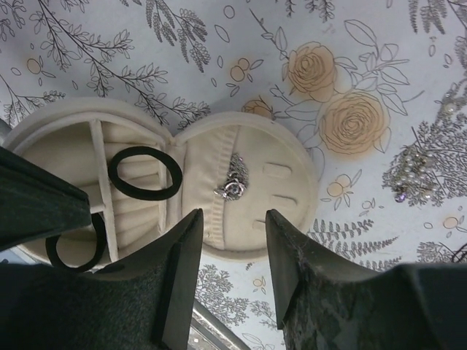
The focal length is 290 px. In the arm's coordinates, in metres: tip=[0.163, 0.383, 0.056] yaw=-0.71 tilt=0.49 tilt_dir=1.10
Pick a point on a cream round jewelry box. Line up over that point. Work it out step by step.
Cream round jewelry box: pixel (71, 138)
Going straight down, the gripper lands at: (241, 187)
Error right in the image ≈ -0.085 m
Error up in the image ≈ 0.038 m
Image right, in the arm's axes = (cos(yaw), sin(yaw)) = (cos(-0.71), sin(-0.71)) = (0.758, -0.652)
Image up, in the arm's axes = (-sin(yaw), cos(yaw)) = (0.652, 0.758)
Move = error right * image right + error up * image up = -0.085 * (0.758, -0.652) + 0.038 * (0.652, 0.758) = (-0.040, 0.084) m
Target = tip + move = (0.163, 0.383) + (-0.040, 0.084) = (0.123, 0.467) m
Length of the move = sqrt((-0.040)^2 + 0.084^2) = 0.093 m
Lined up before the move (within 0.02 m)? 0.093 >= 0.02, so no
